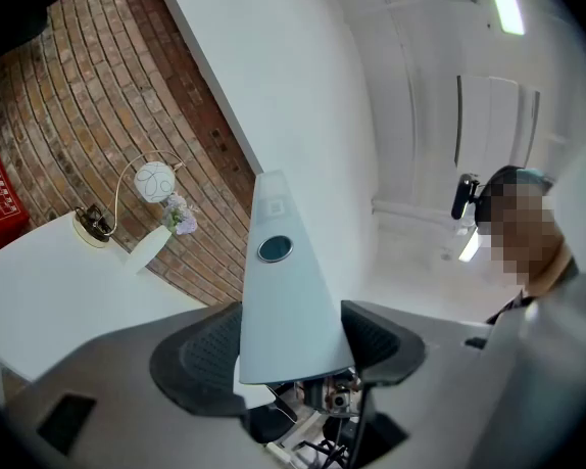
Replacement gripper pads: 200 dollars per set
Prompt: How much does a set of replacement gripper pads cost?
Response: 200 dollars

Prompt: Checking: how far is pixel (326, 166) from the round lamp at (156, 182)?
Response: ~100.5 cm

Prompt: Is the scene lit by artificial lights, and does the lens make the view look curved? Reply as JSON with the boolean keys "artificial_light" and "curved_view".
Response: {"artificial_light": true, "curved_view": true}

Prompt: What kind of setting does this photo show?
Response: It is an indoor room with plain white walls and a section of brick-patterned wall.

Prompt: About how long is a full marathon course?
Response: About 42.2 kilometres

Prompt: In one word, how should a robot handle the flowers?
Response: Gently

